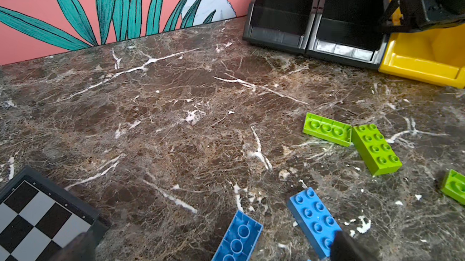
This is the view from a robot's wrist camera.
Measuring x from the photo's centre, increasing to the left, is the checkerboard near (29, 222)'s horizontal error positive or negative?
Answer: positive
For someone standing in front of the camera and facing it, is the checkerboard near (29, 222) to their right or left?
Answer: right
